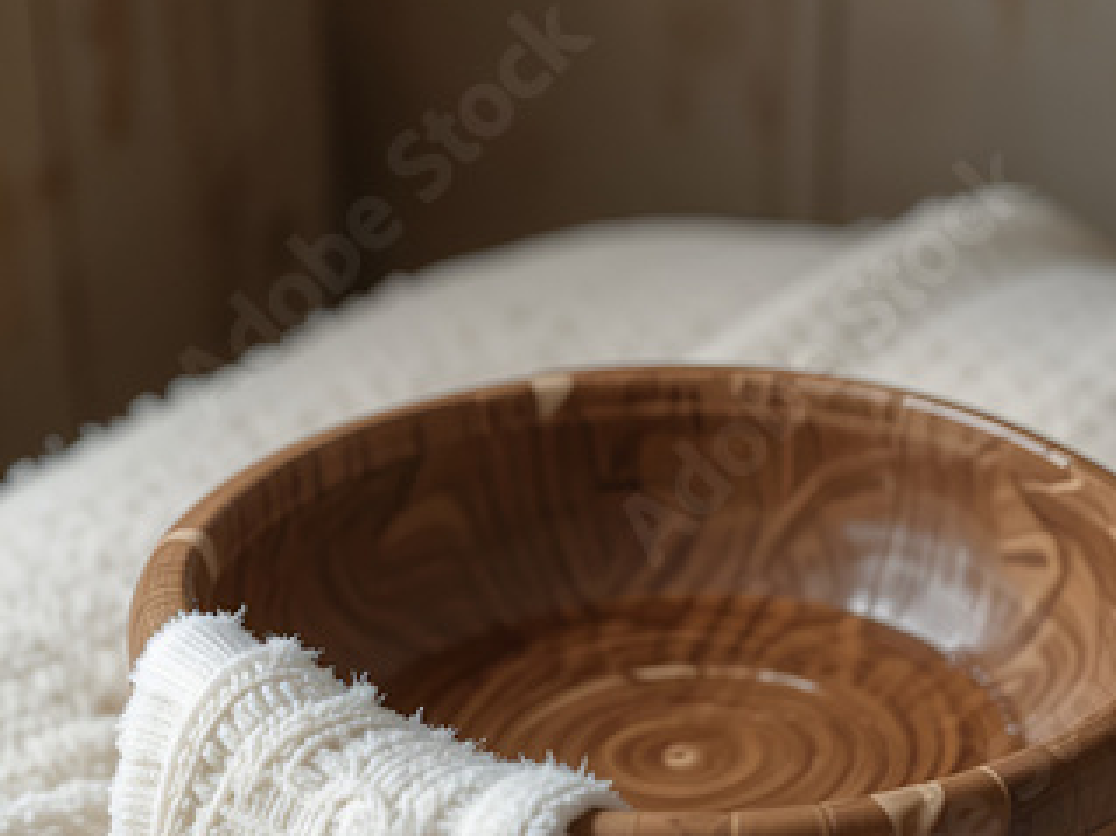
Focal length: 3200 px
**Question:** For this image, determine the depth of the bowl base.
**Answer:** Around 850 millimetres.

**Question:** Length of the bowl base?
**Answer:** It comes to about 166 millimetres.

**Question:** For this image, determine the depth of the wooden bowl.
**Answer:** 867 millimetres, roughly.

